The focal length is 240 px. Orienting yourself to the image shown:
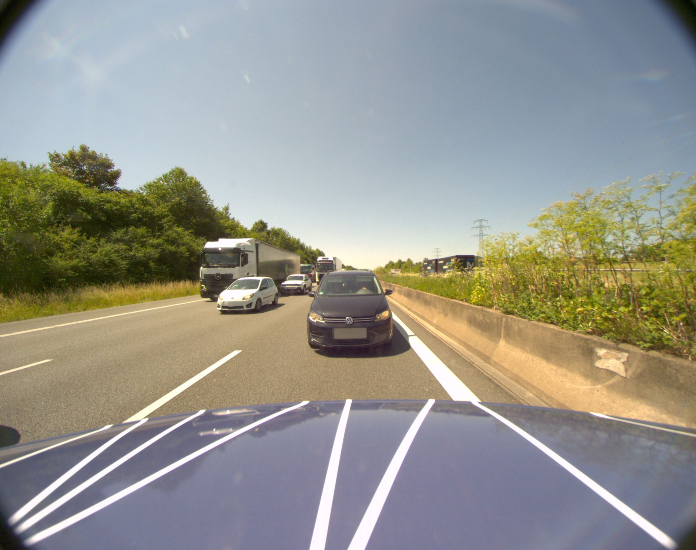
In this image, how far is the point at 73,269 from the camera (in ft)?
48.9

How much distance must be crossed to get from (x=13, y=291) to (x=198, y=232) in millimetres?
20728

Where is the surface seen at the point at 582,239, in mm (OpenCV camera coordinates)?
(2618, -435, 2752)

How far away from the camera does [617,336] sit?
2362 millimetres

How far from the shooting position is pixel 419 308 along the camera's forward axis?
905cm

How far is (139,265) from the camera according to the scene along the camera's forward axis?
65.2 ft

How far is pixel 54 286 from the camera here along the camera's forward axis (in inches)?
554

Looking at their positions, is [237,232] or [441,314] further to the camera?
[237,232]

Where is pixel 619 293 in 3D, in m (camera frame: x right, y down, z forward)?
(2.81, 0.17, 2.55)

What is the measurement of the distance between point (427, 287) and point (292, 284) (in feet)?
36.5

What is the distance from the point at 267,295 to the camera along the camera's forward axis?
11306 mm

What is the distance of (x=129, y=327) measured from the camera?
832cm

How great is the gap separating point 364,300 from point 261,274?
13.7 metres

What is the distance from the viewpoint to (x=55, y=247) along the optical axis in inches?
602

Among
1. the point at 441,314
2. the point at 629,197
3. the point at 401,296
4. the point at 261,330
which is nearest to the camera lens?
the point at 629,197

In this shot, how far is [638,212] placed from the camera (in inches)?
95.2

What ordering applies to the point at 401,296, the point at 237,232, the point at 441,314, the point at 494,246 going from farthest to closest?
the point at 237,232 > the point at 401,296 > the point at 441,314 > the point at 494,246

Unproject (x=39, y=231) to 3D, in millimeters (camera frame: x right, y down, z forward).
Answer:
(-16262, -2407, 12825)

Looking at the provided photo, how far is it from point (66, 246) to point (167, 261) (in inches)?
272

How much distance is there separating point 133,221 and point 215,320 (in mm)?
20771

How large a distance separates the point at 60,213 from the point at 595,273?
28.0m

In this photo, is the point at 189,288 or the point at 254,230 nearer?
the point at 189,288

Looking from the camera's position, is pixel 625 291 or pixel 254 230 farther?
pixel 254 230
